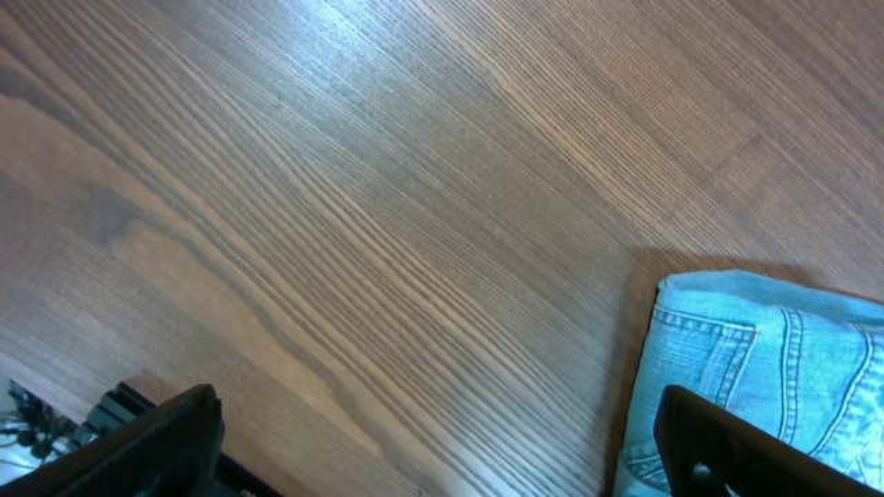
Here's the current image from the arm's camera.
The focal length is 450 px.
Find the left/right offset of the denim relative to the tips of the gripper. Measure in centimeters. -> 21.1 to the right
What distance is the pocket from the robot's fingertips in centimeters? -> 26.7
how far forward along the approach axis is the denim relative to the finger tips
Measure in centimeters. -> 16.0
